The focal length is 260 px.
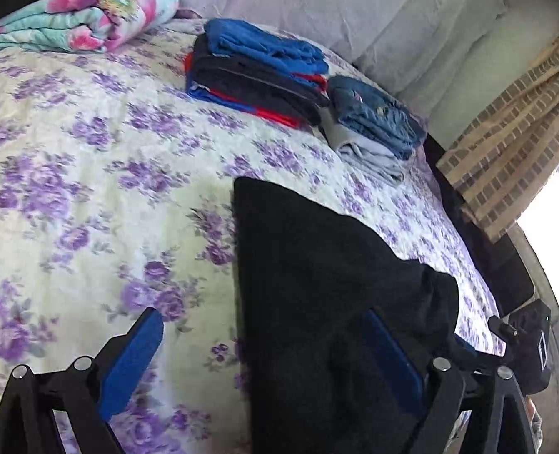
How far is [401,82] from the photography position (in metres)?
0.809

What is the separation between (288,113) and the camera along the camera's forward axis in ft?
1.348

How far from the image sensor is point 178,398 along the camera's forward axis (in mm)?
102

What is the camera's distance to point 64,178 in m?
0.135

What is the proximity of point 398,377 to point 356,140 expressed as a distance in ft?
1.492

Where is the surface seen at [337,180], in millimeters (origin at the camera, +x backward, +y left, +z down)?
(-372, -86, -69)

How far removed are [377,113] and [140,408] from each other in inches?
23.55

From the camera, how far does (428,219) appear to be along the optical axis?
58.1 cm

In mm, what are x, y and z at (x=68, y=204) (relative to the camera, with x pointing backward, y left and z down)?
(-127, 140, -17)

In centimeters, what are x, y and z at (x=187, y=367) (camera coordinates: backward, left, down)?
(-11.7, 4.9, 7.6)

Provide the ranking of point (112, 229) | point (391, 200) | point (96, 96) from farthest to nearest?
point (391, 200)
point (96, 96)
point (112, 229)

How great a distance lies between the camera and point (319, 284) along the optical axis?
16.8cm

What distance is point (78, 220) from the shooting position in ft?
0.417

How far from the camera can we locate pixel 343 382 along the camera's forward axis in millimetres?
127

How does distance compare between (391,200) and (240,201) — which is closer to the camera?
(240,201)

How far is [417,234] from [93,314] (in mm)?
512

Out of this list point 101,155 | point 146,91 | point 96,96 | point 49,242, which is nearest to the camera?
point 49,242

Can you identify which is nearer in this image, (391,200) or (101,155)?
(101,155)

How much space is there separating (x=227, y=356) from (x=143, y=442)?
0.073 m

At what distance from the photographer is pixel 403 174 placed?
0.558 m

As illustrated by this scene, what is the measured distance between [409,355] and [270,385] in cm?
7.4

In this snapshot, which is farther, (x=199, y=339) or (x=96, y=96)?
(x=96, y=96)

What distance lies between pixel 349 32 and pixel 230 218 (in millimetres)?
792
